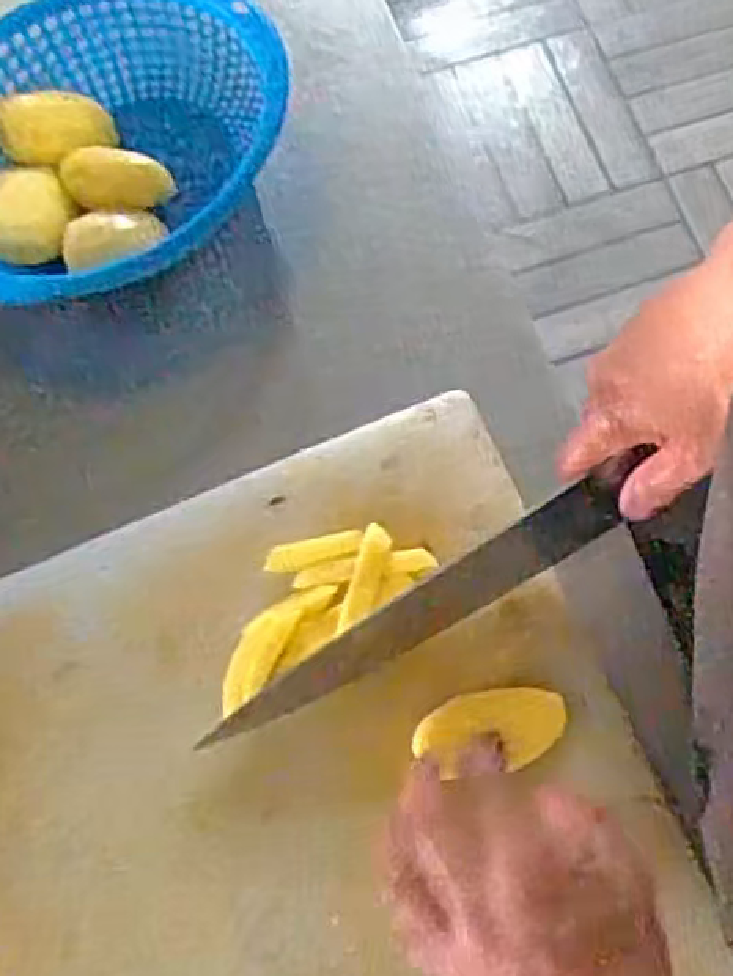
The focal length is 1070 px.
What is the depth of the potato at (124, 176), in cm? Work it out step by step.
Endpoints: (58, 179), (174, 179)
Physical size: about 7.2 cm
Size in the image = 174 - 58 = 116 px
Depth = focal length * physical size / size in the image = 1070 * 7.2 / 116 = 66.4 cm
